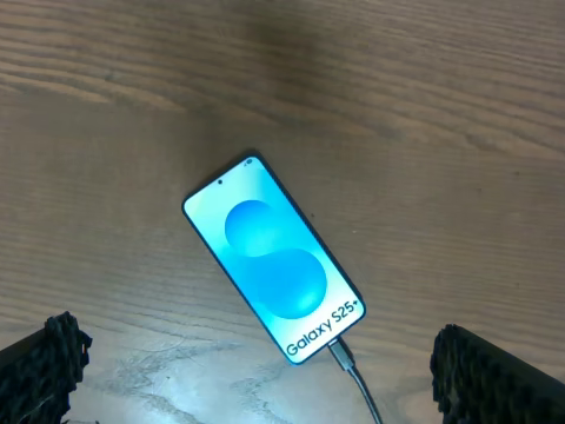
The depth of pixel [360, 185] is 32.3 centimetres.
When pixel [493, 108] and pixel [74, 205] are compared by camera distance, the farther is pixel [493, 108].
Pixel [529, 173] lies at roughly 34.5 centimetres from the camera.
The estimated depth of pixel [141, 267] from the camera is 29.3 centimetres.
